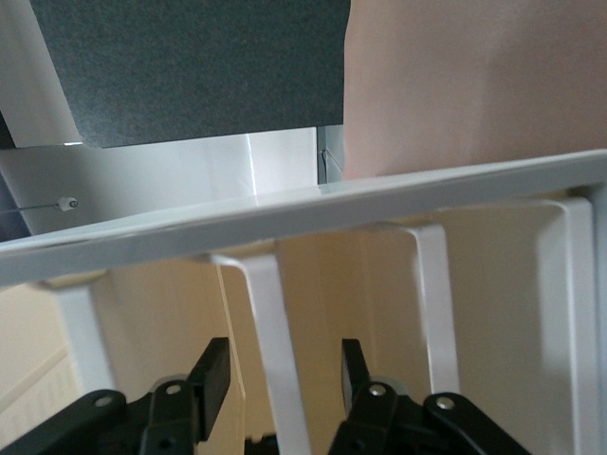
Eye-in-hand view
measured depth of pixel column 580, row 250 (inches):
6
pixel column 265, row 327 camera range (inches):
5
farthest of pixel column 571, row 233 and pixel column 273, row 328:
pixel column 571, row 233
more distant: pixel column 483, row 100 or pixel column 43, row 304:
pixel column 483, row 100
